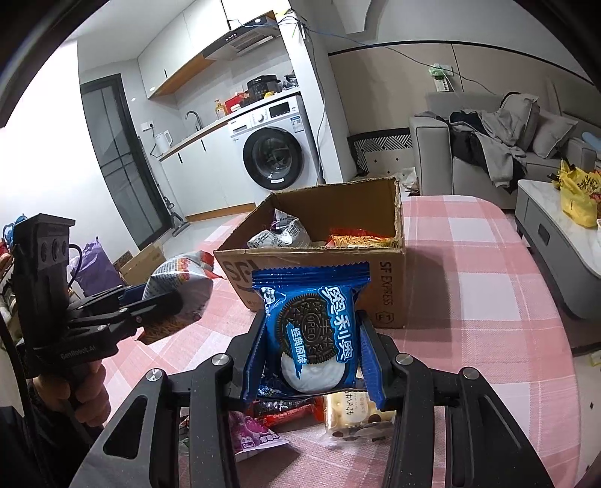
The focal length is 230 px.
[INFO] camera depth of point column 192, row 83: 2.30 meters
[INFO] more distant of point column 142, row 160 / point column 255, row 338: point column 142, row 160
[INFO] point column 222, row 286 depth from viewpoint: 0.46 meters
